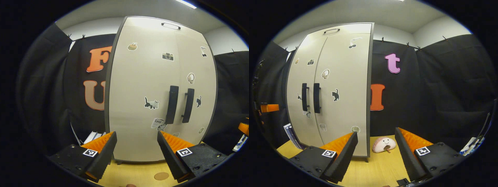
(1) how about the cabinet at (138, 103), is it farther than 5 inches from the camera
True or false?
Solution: true
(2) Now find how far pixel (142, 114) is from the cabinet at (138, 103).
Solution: 1.7 inches
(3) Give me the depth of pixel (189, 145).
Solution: 2.5 inches
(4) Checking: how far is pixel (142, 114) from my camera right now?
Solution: 10.8 inches
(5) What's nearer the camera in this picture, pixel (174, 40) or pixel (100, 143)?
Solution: pixel (100, 143)
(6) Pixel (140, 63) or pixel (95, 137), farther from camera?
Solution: pixel (95, 137)
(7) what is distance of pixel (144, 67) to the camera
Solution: 10.5 inches
